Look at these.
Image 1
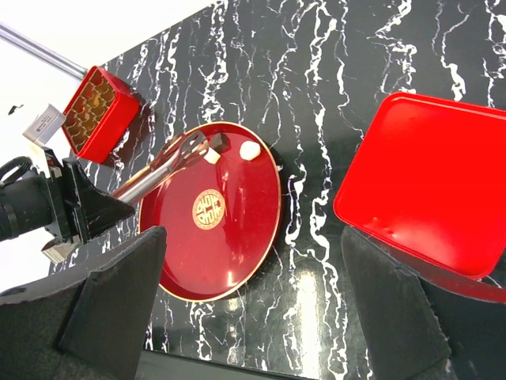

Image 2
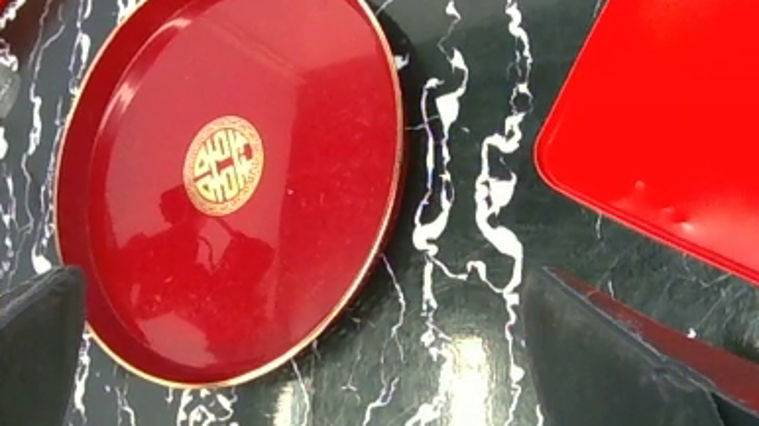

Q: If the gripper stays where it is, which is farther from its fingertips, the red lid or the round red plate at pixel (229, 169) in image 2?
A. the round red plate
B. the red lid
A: A. the round red plate
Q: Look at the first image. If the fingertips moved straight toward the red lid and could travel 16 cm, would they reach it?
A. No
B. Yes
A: A. No
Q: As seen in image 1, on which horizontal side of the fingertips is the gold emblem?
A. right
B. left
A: B. left
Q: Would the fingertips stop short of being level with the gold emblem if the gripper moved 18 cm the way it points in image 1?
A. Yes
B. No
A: A. Yes
